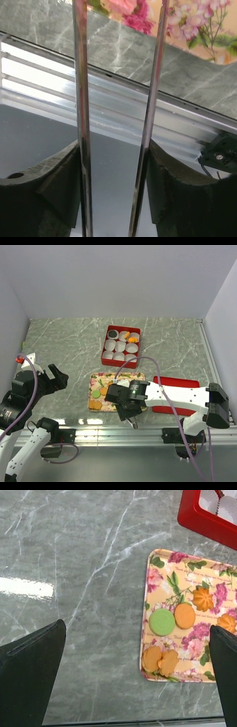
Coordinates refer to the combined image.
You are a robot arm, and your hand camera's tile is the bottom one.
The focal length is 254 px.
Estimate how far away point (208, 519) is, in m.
0.421
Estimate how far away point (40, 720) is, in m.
0.117
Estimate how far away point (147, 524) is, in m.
0.437
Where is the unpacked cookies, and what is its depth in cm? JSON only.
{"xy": [162, 623], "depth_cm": 41.2}
